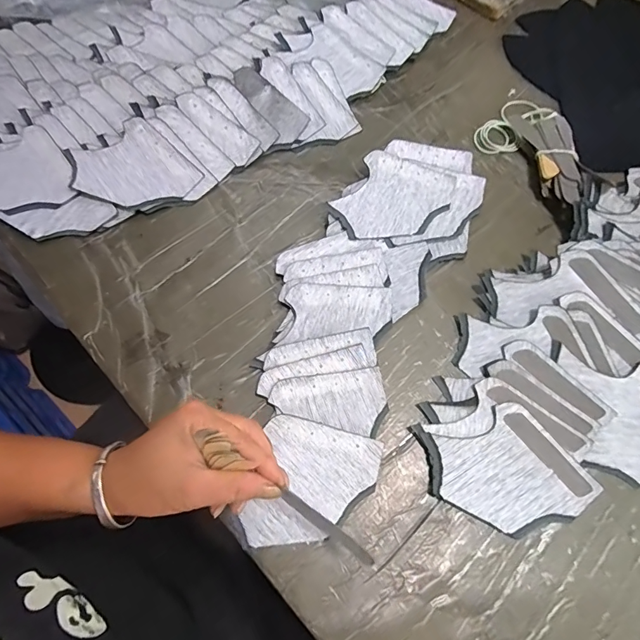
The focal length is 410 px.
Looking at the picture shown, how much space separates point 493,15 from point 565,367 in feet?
1.674

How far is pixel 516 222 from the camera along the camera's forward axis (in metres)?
0.453

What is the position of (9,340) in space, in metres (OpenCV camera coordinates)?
(-0.806, 0.054, 1.066)

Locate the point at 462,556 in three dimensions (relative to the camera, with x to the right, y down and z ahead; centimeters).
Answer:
(11.6, 19.3, 33.4)

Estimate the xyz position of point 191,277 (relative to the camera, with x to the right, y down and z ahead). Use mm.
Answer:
(-133, -44, 424)

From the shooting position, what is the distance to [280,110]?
1.576 feet

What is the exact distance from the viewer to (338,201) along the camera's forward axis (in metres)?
0.437

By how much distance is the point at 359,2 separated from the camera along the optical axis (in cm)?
54.0

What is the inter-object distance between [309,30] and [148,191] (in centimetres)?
28.4

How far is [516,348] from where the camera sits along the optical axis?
384mm

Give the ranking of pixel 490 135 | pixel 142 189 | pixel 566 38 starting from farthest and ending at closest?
pixel 566 38 > pixel 490 135 > pixel 142 189

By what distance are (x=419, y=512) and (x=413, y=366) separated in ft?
0.417

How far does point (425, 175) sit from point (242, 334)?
0.267m

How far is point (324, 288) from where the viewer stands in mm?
411

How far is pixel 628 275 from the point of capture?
385 millimetres

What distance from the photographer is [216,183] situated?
18.33 inches

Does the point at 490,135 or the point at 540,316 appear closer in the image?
the point at 540,316

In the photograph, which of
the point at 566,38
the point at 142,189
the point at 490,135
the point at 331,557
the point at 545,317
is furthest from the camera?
the point at 566,38

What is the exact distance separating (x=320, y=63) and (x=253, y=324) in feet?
1.114

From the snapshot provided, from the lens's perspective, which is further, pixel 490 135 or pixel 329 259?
pixel 490 135

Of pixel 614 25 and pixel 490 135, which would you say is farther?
pixel 614 25

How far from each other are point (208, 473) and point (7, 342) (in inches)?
42.81

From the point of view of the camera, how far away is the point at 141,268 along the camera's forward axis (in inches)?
16.73
